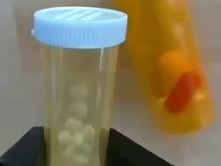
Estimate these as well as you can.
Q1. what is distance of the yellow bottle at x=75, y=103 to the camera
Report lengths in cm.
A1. About 8.7 centimeters from the camera.

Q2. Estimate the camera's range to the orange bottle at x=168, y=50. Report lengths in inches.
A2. Looks like 4.4 inches.

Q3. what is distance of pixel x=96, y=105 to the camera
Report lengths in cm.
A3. I'd say 9.0 centimeters.

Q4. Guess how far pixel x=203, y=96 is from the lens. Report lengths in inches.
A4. Looks like 4.6 inches.

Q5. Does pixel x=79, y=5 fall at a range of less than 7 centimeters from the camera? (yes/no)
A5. no

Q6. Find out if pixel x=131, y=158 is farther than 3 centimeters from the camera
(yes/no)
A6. yes

